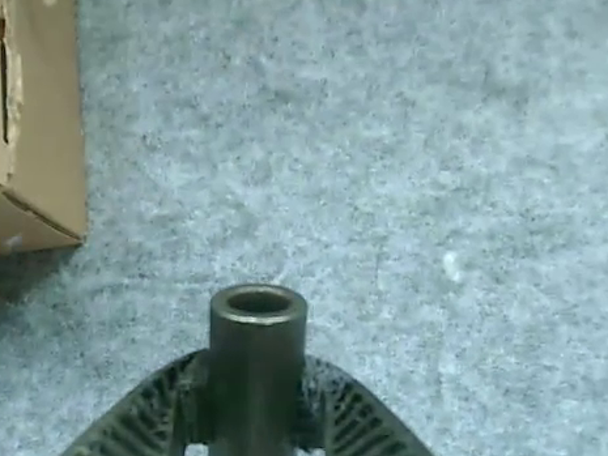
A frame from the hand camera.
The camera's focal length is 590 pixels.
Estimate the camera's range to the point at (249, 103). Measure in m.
Approximately 0.205 m.
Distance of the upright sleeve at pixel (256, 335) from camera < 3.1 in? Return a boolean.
False
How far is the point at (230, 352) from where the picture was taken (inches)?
Approximately 4.1 in.
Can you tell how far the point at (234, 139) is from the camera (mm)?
Approximately 201 mm.
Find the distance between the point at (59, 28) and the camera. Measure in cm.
Approximately 19.7 cm.
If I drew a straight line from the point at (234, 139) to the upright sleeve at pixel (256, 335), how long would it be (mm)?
Approximately 113 mm.
